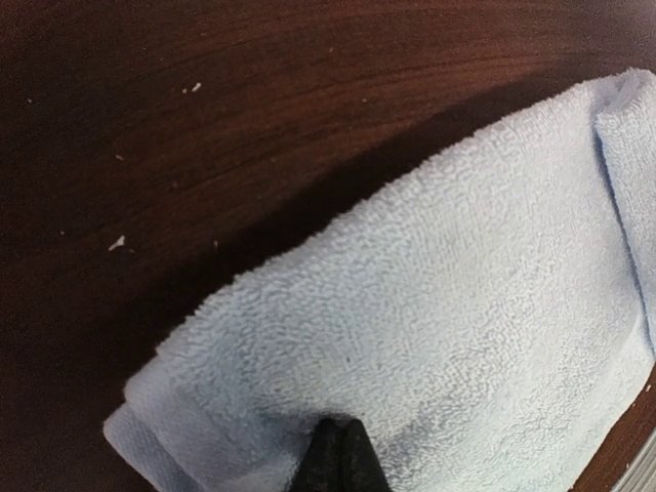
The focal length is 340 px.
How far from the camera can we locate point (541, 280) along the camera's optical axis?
0.104 m

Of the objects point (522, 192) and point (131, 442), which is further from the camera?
point (522, 192)

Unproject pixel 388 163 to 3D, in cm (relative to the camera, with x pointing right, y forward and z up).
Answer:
(1.6, 10.1, 2.8)

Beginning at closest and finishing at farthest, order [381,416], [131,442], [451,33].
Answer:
1. [131,442]
2. [381,416]
3. [451,33]

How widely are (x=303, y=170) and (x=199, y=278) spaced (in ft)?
0.133

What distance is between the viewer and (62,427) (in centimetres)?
7.3

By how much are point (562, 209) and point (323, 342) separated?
9.7 centimetres

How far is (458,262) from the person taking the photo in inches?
3.58

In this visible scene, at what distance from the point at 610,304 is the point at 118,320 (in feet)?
0.602

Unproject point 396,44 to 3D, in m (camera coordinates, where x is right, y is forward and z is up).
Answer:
(0.020, 0.101, 0.072)

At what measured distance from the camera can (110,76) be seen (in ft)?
0.248

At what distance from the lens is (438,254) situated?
0.088m

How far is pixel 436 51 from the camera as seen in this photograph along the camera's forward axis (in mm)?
106

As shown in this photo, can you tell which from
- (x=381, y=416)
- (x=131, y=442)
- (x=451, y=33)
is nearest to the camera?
(x=131, y=442)

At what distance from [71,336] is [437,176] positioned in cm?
11.0

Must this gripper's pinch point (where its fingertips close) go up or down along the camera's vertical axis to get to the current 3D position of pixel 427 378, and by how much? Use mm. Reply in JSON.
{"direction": "up", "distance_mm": 19}

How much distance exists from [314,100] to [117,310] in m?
0.081

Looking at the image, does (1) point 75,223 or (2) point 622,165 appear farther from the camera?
(2) point 622,165

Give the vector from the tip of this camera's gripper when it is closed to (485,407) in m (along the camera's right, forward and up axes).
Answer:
(0.046, 0.003, 0.005)

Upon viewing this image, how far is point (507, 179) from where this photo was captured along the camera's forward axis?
0.096 m

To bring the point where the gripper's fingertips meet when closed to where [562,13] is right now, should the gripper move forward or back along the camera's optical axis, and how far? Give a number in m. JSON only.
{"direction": "forward", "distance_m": 0.038}

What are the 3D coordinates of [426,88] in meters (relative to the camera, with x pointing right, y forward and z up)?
(0.030, 0.104, 0.056)

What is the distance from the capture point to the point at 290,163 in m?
0.092

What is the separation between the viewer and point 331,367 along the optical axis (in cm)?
8.1

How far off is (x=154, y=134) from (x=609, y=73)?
23.8 centimetres

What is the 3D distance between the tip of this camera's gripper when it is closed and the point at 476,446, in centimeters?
4.6
